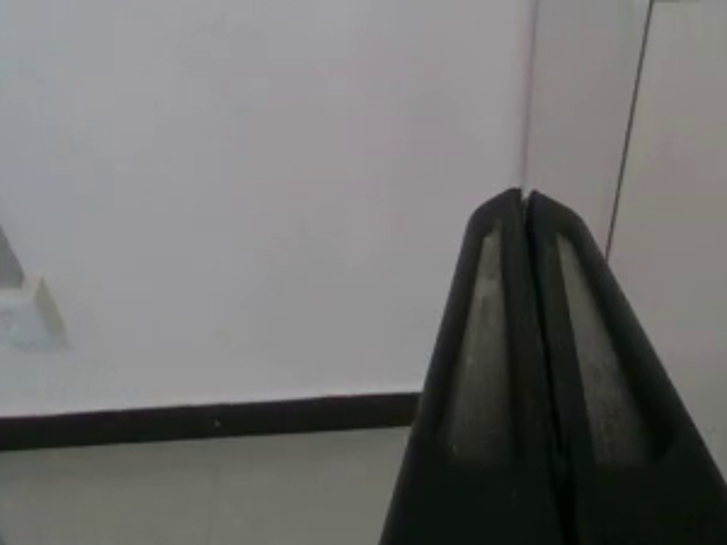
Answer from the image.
Input: In three-dimensional space, how far apart are the spot at pixel (279, 187) and the spot at pixel (371, 115)?
Output: 12.6 cm
Input: In three-dimensional space, how far apart are the spot at pixel (161, 505) and the spot at pixel (682, 318)?
Output: 73.2 cm
Input: In three-dimensional space, how far apart are the spot at pixel (52, 180) and the spot at pixel (30, 415)?
Output: 38.9 cm
Input: Checking: how far is the spot at pixel (682, 318) from my camera right now?
Output: 55.1 cm
Input: What depth would a depth sensor at the camera report for the spot at pixel (52, 180)?
Output: 81.0 cm
Input: i need the depth for the spot at pixel (30, 415)
Output: 106.4 cm
